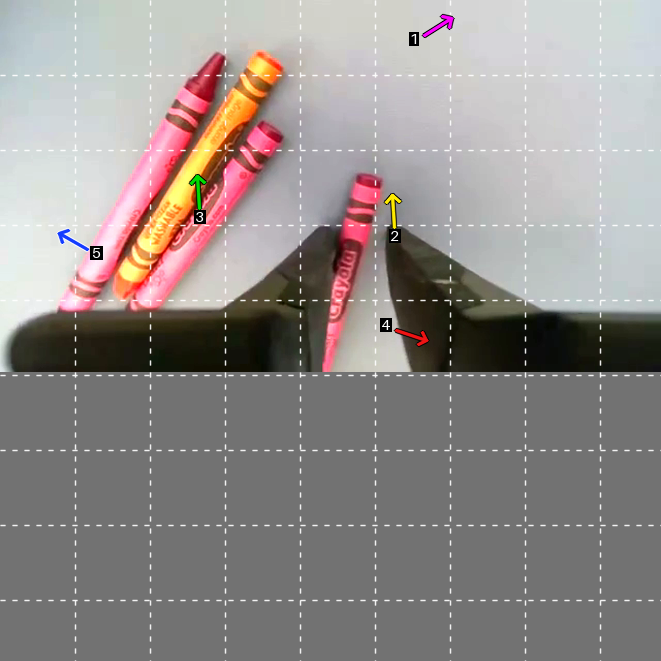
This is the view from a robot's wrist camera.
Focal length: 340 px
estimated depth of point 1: 95 mm
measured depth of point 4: 76 mm
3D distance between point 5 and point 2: 104 mm
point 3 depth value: 94 mm
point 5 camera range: 103 mm
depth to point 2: 106 mm
